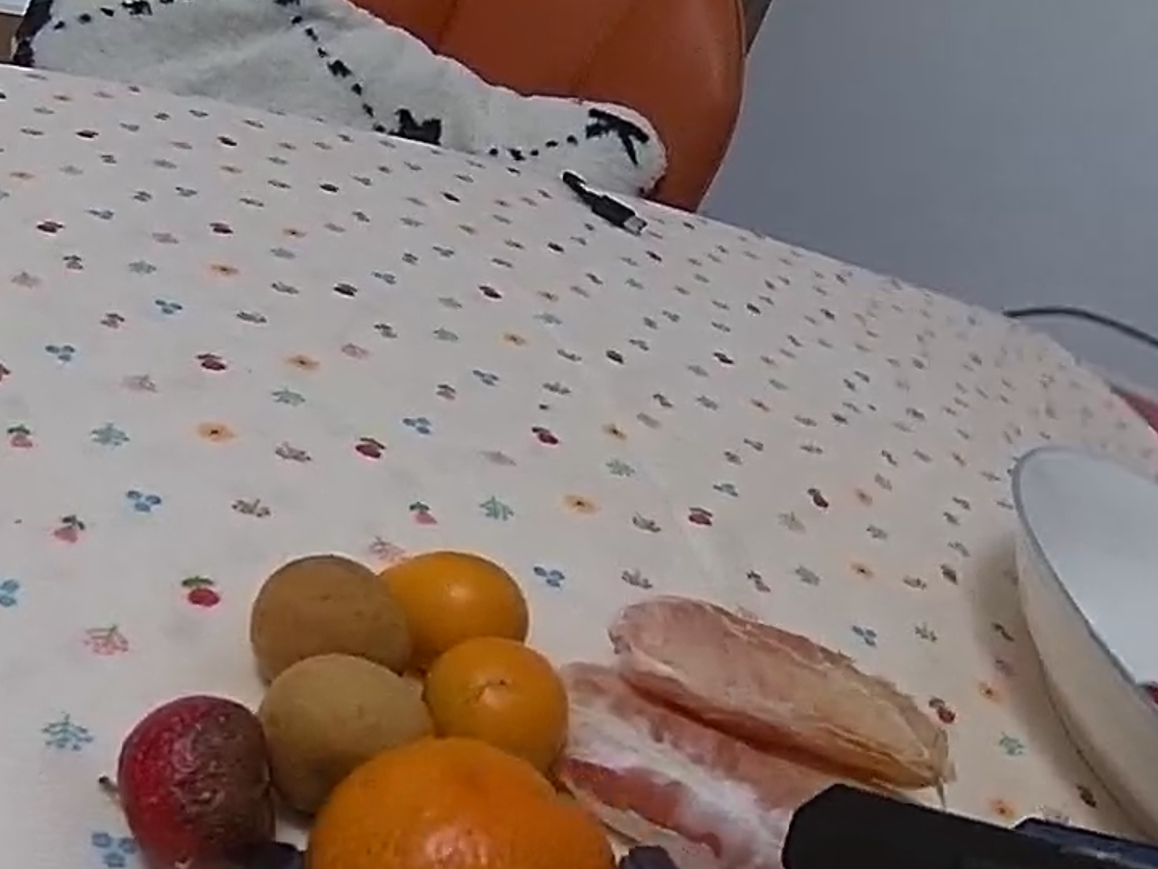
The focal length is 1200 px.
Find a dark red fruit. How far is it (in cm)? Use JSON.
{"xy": [191, 768], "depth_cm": 15.8}
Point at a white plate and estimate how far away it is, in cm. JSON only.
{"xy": [1136, 581], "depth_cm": 35.8}
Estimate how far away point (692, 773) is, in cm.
20.1
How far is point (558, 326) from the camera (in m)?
0.381
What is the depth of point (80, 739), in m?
0.181
